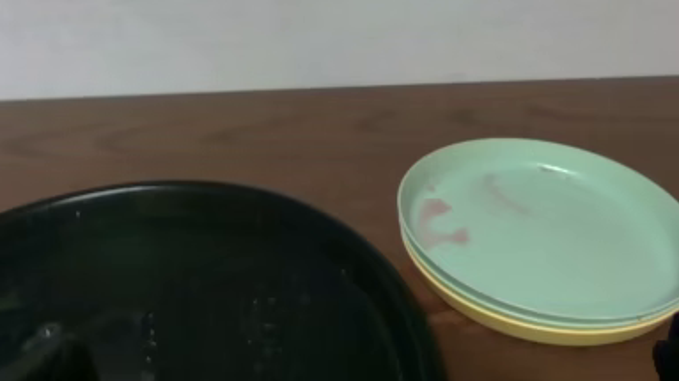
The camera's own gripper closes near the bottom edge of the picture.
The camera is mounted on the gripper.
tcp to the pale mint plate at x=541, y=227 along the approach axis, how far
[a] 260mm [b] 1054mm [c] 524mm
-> [a]
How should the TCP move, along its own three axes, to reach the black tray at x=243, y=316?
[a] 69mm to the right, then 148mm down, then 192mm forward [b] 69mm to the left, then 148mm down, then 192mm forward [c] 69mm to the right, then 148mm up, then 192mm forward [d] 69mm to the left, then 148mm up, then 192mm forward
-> [b]
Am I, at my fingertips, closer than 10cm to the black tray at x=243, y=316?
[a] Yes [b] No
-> [b]
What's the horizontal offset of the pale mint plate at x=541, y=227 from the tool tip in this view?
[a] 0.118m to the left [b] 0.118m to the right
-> [b]
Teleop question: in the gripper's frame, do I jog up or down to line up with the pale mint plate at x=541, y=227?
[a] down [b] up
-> [a]
